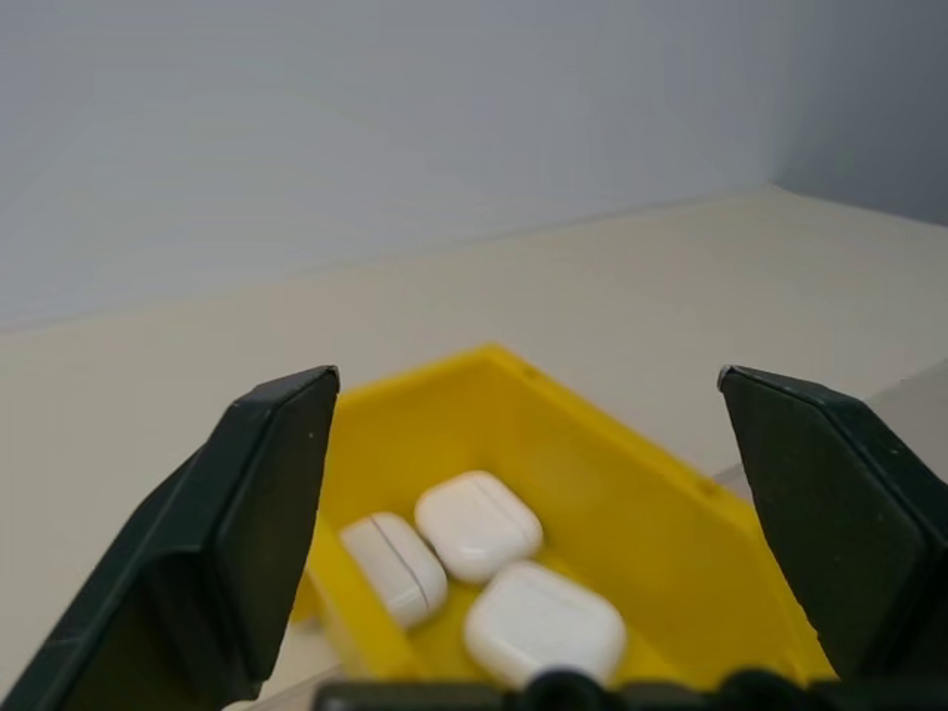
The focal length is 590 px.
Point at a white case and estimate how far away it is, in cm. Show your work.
Position in the image: (476, 522)
Endpoints: (437, 552), (516, 497)
Apparent size = √((516 - 437)² + (552 - 497)²) = 96 px
True size ≈ 4.0 cm
Distance = focal length · true size / apparent size = 590 · 4.0 / 96 = 24.6 cm
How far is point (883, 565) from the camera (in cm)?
6.4
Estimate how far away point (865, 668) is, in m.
0.07
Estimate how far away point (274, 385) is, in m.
0.09
